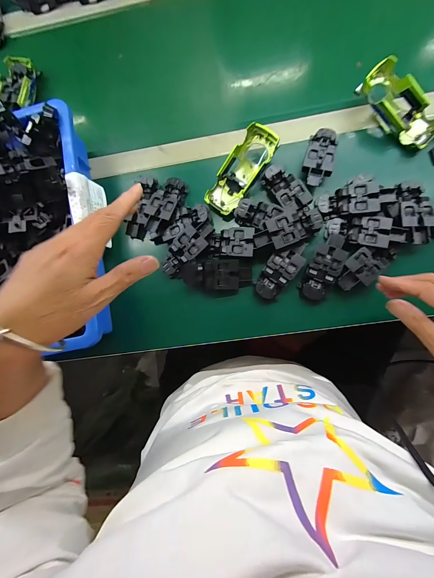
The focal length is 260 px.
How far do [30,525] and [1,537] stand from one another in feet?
0.063

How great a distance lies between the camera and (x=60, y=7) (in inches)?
19.89

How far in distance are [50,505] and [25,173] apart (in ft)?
1.312

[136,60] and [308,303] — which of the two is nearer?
[308,303]

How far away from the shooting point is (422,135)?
389 mm

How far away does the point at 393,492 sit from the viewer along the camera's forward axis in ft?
0.607

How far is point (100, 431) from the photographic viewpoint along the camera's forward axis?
1.008 m

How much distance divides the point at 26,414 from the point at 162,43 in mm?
634

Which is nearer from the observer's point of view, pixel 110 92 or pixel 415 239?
pixel 415 239

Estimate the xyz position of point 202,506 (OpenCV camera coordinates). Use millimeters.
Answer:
(-9, 131, 154)

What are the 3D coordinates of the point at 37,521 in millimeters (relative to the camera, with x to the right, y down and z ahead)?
(-153, 198, 218)

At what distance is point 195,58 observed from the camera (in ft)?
1.648

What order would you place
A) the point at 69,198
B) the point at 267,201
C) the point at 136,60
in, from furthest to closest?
the point at 136,60, the point at 267,201, the point at 69,198

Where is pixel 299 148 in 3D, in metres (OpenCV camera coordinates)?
(0.133, -0.226, 0.414)

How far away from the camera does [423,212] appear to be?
0.356 metres

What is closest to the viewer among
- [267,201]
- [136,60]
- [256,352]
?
[267,201]

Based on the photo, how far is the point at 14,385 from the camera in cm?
19.1

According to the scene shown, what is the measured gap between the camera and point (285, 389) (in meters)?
0.323

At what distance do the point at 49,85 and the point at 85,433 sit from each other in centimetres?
108.2

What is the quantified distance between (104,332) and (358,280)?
1.209 feet

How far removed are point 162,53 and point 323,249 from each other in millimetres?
490

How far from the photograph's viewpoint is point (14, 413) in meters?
0.202
